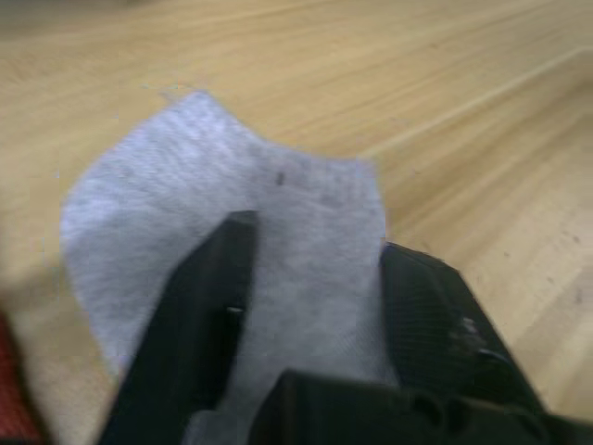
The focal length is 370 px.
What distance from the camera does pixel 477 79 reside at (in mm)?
179

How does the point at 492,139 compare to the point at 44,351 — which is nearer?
the point at 44,351

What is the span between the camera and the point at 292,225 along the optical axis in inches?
4.17

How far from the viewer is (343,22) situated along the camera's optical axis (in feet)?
0.594

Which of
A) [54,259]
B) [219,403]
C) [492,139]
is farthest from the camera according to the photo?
[492,139]

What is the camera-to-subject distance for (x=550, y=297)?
0.405 ft

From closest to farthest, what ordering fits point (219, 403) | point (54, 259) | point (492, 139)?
1. point (219, 403)
2. point (54, 259)
3. point (492, 139)

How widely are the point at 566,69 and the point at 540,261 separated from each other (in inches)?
5.12

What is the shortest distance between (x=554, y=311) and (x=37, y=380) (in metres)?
0.156

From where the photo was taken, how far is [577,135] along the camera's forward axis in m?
0.168

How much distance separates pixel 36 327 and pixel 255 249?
0.060 metres

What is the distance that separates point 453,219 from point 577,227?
51 millimetres

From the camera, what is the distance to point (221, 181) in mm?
121

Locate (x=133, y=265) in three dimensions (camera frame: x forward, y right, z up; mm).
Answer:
(96, -42, -12)

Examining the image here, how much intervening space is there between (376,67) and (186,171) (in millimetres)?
105

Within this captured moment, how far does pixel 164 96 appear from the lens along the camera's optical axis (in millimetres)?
140

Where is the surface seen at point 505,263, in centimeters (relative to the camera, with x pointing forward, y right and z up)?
(12.8, 7.6, -1.5)

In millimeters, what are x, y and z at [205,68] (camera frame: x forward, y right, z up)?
(151, -36, 64)

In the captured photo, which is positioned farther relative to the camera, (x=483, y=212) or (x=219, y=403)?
(x=483, y=212)

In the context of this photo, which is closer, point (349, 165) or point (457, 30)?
point (349, 165)

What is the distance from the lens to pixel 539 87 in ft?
0.597

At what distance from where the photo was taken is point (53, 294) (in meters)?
0.097

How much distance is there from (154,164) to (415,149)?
0.102 metres
